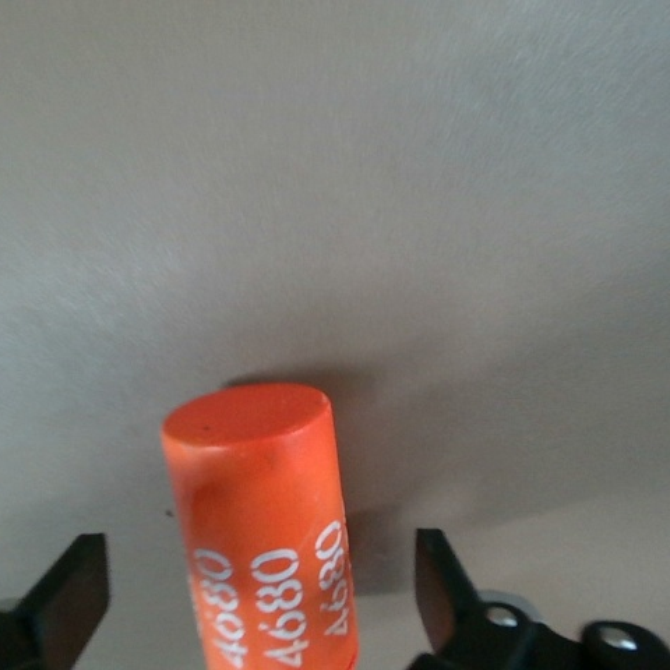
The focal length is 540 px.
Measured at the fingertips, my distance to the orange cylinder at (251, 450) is 2 inches.
